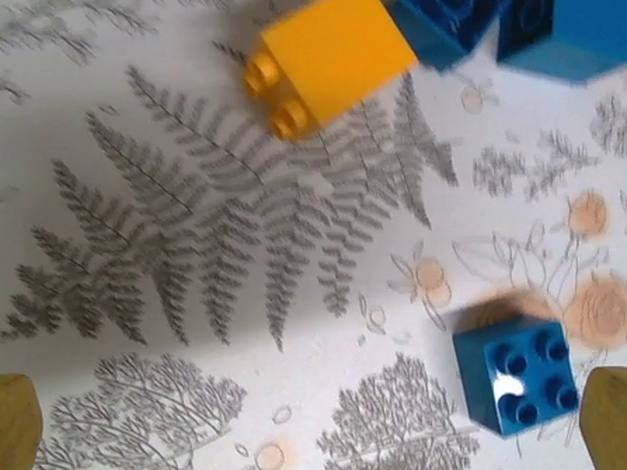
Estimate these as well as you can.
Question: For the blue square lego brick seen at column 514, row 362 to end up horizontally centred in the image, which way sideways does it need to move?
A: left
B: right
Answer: A: left

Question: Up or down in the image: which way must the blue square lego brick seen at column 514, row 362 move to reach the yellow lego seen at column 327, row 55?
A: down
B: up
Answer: B: up

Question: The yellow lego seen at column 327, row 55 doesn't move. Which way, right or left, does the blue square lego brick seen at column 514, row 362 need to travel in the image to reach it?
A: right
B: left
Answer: B: left

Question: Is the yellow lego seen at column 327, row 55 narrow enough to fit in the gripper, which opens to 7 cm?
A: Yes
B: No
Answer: A: Yes

